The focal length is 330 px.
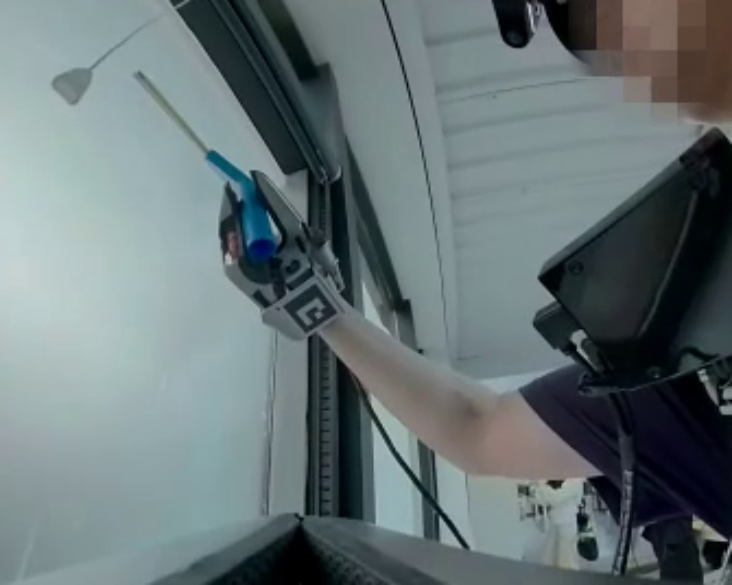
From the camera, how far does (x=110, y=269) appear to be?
234 mm

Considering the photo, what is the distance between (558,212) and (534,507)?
256.1 cm

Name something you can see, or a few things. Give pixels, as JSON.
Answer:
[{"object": "screen", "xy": [667, 271]}]

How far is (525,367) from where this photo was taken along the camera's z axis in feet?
14.621

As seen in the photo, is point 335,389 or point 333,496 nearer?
point 333,496

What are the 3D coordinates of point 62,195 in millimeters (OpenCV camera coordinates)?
(-236, -92, 198)

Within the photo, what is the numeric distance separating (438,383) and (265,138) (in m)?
0.566

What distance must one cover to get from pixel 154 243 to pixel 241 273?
98 millimetres

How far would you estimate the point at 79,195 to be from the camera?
21.6 cm

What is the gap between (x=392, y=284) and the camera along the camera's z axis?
2.369 meters

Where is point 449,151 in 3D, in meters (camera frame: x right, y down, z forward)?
(0.468, -0.780, 1.838)

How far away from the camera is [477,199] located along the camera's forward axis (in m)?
2.132

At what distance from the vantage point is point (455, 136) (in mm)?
1761

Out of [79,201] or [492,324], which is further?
[492,324]

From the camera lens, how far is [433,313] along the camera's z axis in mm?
2817

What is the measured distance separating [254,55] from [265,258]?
14.70 inches

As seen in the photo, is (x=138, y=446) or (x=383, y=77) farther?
(x=383, y=77)

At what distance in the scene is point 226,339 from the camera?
14.89 inches
